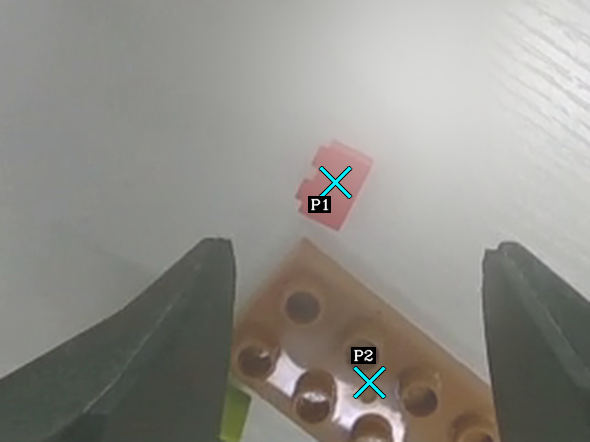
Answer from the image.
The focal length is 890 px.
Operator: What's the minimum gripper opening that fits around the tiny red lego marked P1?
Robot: 0.012 m
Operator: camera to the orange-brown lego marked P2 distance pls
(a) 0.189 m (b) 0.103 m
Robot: (a) 0.189 m
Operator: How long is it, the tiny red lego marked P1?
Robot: 0.017 m
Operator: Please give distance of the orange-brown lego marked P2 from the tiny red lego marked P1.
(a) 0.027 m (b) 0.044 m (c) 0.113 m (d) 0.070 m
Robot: (b) 0.044 m
